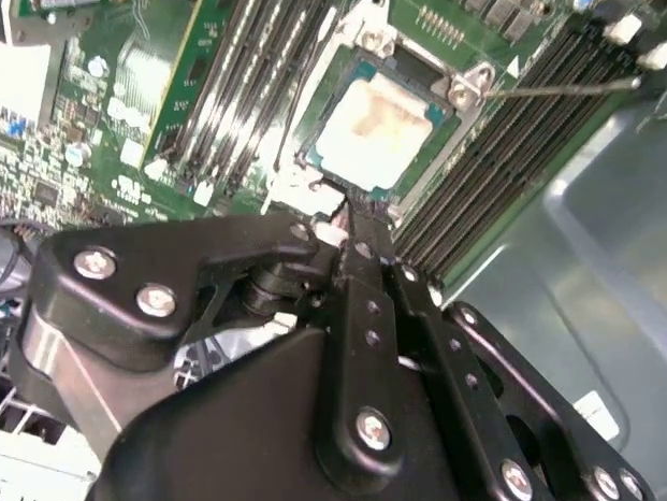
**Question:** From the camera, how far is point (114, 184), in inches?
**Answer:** Its depth is about 8.5 in.

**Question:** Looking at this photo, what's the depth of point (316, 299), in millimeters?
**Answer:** Point (316, 299) sits about 117 mm away.

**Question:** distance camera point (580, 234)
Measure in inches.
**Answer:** Roughly 7.4 in from the viewpoint.

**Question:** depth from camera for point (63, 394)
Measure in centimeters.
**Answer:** Point (63, 394) sits about 6.8 cm away.

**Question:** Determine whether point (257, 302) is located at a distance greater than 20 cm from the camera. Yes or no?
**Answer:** no

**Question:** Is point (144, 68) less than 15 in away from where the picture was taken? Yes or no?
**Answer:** yes

